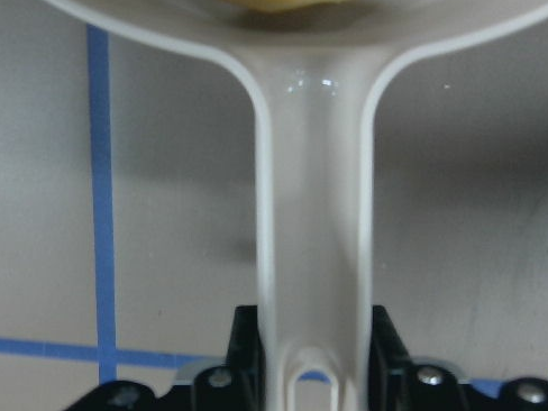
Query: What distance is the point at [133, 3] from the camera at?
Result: Roughly 17.1 cm.
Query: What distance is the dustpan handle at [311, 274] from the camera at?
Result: Roughly 15.0 cm.
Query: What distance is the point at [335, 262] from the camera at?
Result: Roughly 14.9 cm.
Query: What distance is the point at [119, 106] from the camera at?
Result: Roughly 24.5 cm.
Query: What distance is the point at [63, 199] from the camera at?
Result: Roughly 25.8 cm.
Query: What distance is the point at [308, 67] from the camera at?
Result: Roughly 14.6 cm.
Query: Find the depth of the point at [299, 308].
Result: 15.0 cm, roughly.
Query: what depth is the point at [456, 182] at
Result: About 24.5 cm from the camera.
